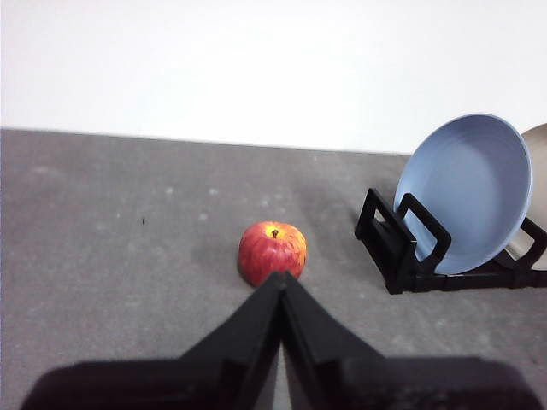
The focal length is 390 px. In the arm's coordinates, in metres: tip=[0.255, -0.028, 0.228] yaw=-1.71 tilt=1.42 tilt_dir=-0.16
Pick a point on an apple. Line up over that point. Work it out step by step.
Apple: pixel (273, 251)
Where the gripper would land: below the picture
Gap right in the picture ~ 0.016 m
Gap up in the picture ~ 0.231 m
Picture right, in the arm's axes = (cos(yaw), sin(yaw)) = (cos(-1.71), sin(-1.71)) = (-0.139, -0.990)
Picture up, in the arm's axes = (-sin(yaw), cos(yaw)) = (0.990, -0.139)
Move = gap right * picture right + gap up * picture up = 0.016 * (-0.139, -0.990) + 0.231 * (0.990, -0.139) = (0.226, -0.048) m
Target = tip + move = (0.255, -0.028) + (0.226, -0.048) = (0.481, -0.076) m
Length of the move = sqrt(0.226**2 + (-0.048)**2) = 0.231 m
Lined up before the move (within 0.02 m)? 0.231 >= 0.02, so no
